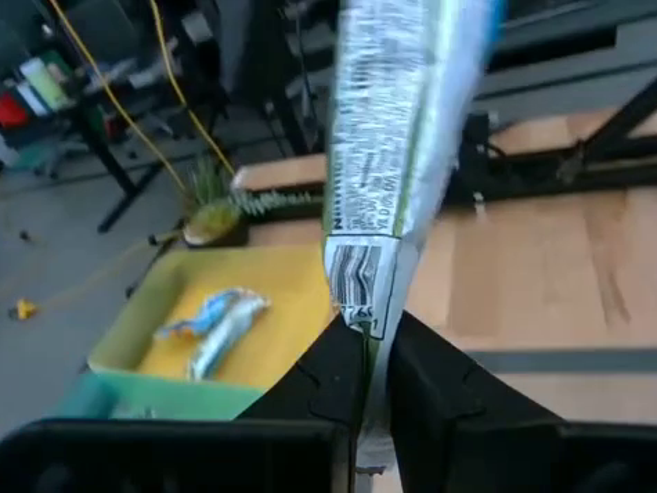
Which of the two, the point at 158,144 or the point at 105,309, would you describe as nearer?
the point at 105,309

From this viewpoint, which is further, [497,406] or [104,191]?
[104,191]

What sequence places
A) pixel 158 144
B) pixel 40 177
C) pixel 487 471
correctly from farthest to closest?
pixel 40 177
pixel 158 144
pixel 487 471

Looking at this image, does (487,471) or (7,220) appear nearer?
(487,471)

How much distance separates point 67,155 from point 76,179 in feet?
2.600

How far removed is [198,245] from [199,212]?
5.4cm

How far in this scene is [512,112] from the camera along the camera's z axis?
2.253 meters

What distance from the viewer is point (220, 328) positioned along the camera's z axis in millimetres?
526

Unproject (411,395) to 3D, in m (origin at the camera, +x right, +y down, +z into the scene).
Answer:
(0.013, 0.024, 0.073)

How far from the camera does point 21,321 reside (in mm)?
2380

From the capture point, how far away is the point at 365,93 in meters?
0.093

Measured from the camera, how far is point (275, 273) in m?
0.572

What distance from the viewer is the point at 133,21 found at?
3.391 metres

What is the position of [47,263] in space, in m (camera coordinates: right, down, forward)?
(-1.816, 0.111, 2.803)

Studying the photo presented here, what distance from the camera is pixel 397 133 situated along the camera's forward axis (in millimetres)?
91

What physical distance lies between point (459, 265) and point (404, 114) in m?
0.451

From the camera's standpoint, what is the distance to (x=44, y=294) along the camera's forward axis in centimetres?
253.0

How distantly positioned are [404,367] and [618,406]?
0.370 metres

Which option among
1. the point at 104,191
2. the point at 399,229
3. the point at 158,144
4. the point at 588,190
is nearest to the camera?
the point at 399,229

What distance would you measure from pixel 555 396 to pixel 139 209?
2974mm

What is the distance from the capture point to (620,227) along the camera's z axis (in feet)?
1.586

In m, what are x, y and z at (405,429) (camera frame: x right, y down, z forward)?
(0.013, 0.031, 0.076)

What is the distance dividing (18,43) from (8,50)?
0.531ft
